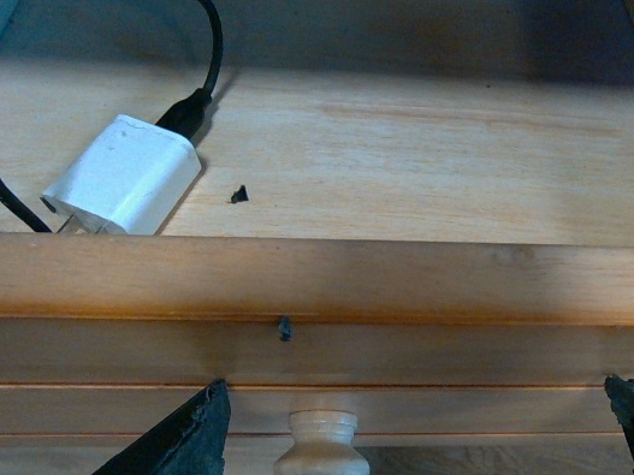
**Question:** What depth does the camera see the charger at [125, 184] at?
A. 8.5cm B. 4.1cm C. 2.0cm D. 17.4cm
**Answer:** D

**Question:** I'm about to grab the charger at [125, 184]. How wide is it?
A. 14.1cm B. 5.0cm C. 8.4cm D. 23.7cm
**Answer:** B

